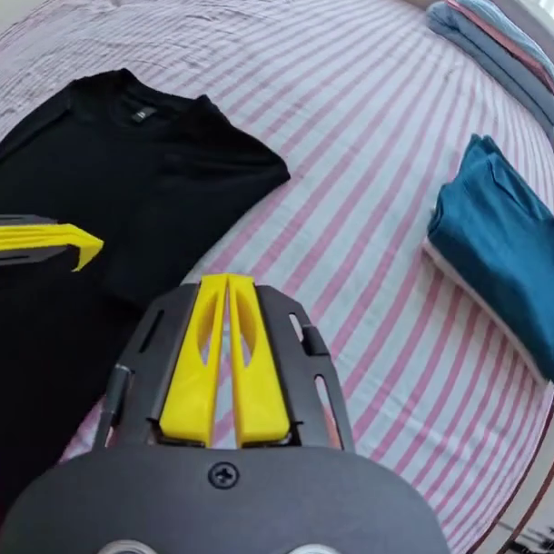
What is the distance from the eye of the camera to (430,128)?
473 millimetres

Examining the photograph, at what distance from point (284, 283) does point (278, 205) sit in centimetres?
11.8

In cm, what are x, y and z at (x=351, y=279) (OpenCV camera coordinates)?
(10.4, 0.3, 34.7)

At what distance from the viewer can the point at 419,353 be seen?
0.327 metres

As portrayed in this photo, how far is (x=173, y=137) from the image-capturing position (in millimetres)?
377

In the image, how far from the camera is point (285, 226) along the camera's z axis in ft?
1.170

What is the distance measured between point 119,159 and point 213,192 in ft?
0.639

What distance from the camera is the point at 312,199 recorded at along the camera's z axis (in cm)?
37.6

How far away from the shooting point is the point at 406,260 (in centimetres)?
37.1

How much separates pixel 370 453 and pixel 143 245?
41.5cm

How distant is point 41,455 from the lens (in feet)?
0.680

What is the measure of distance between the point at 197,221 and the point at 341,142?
29.4 centimetres

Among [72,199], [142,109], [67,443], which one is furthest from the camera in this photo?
[142,109]

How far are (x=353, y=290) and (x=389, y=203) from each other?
16.6 centimetres

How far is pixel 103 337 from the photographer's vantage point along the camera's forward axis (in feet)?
0.904

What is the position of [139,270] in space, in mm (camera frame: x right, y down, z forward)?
(-182, -9, 303)

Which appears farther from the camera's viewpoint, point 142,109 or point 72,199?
point 142,109

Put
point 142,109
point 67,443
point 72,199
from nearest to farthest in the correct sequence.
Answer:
point 67,443 → point 72,199 → point 142,109

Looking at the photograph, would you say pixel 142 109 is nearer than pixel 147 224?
No

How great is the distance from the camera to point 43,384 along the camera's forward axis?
244 millimetres

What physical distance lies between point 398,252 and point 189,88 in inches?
19.88

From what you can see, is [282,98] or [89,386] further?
[282,98]

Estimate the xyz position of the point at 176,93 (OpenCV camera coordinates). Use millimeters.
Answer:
(-189, -384, 415)
